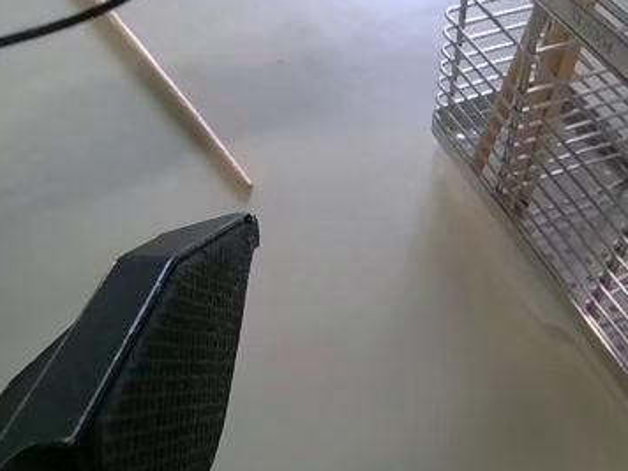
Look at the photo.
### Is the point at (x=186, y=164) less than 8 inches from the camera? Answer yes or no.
no

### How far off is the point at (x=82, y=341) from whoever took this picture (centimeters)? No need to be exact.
about 7 centimeters

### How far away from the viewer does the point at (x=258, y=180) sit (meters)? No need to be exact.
about 0.36 meters

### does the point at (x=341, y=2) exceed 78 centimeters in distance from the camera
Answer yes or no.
no

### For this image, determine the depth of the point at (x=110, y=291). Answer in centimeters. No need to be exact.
about 8 centimeters

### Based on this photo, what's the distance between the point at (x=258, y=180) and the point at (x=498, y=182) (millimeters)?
about 120 millimeters

